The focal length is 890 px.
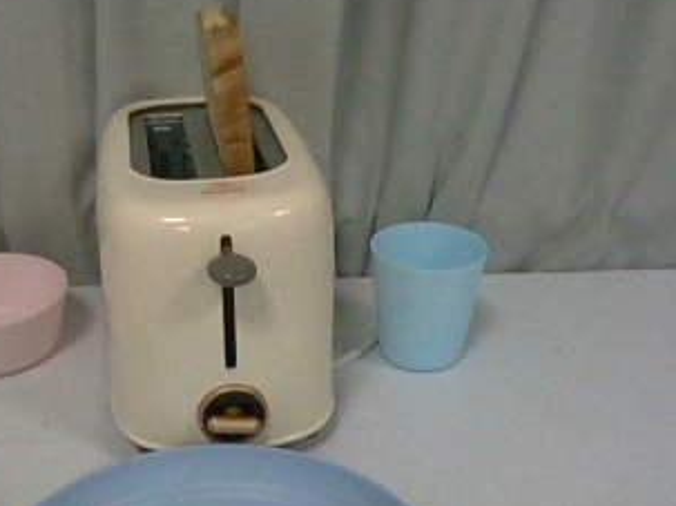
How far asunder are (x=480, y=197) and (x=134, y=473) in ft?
1.208

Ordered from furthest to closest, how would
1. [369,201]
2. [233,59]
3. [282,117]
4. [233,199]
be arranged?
[369,201], [282,117], [233,59], [233,199]

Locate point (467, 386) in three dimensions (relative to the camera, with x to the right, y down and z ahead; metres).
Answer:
(0.086, 0.091, 0.610)

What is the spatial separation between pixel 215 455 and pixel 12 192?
0.293 meters

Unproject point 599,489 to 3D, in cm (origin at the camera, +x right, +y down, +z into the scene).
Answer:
(14.8, 13.6, 51.9)

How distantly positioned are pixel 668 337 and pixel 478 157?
0.191 m

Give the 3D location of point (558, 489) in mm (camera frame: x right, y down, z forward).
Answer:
(125, 136, 517)

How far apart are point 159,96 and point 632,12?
33.5cm

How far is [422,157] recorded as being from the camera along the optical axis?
2.255 ft

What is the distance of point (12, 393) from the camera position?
0.578 metres

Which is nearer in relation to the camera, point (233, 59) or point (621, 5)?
point (233, 59)

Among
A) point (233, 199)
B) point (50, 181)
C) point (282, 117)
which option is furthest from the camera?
point (50, 181)

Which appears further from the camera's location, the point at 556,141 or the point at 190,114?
the point at 556,141

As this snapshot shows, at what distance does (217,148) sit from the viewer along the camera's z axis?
52.8cm

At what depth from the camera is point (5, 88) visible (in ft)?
2.007

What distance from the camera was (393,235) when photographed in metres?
0.640

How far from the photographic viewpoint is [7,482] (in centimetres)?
49.7

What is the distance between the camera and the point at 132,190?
1.558 feet

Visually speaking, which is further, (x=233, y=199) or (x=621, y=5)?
(x=621, y=5)

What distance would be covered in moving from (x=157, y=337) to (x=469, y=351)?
10.34 inches

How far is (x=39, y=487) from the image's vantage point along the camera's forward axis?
49.5cm

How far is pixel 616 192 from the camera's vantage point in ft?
2.377

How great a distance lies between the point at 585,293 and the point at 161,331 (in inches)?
15.53
